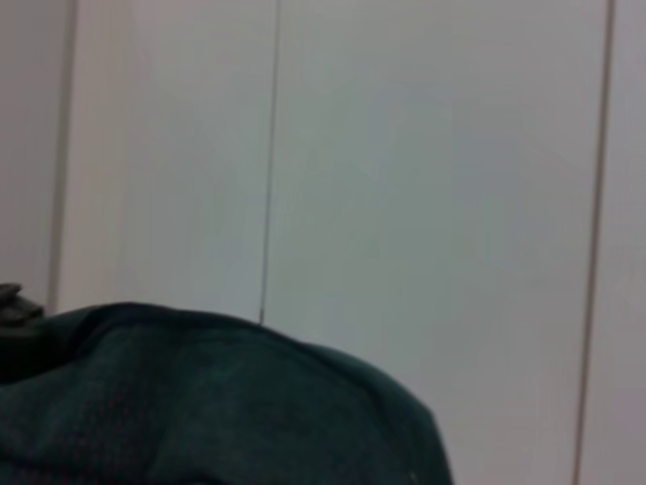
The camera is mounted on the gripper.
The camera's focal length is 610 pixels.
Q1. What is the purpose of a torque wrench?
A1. A torque wrench is used to tighten a fastener to a specified torque.

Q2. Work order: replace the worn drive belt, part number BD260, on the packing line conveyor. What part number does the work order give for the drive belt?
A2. The part number given for the drive belt is BD260.

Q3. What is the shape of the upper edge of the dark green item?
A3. The upper edge of the dark green item is curved and rounded.

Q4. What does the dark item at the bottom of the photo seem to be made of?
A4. Fabric or woven cloth

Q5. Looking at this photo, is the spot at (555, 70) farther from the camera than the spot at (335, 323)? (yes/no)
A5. no

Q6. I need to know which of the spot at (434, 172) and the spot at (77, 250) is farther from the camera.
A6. the spot at (77, 250)

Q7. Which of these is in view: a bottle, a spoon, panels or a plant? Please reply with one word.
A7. Panels

